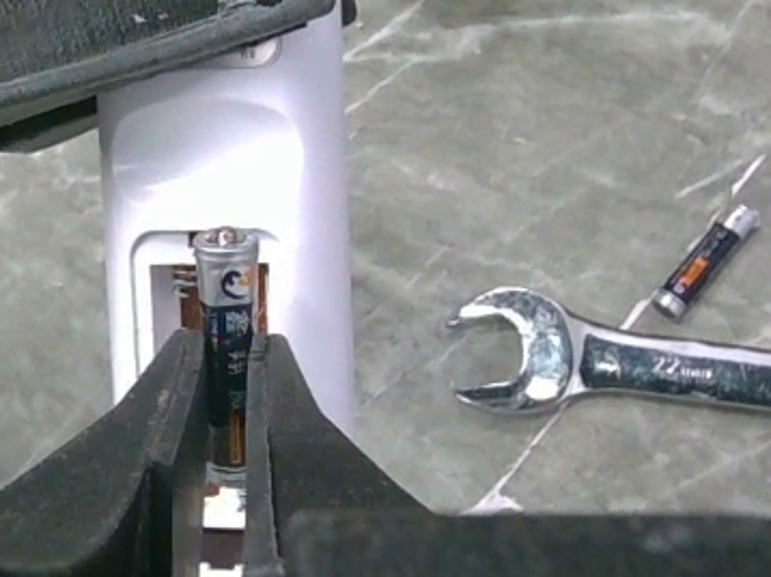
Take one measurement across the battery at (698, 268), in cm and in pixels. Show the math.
True span ≈ 4.4 cm
Edges: (663, 311), (748, 208)
Span in the image = √((748 - 663)² + (311 - 208)²) = 134 px
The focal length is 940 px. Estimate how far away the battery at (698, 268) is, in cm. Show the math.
Depth = focal length × true span / span in the image = 940 × 4.4 / 134 = 30.9 cm
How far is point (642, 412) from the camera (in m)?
0.296
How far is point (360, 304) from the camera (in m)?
0.342
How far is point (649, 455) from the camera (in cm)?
29.1
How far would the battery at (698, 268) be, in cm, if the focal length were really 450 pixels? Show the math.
Depth = focal length × true span / span in the image = 450 × 4.4 / 134 = 14.8 cm
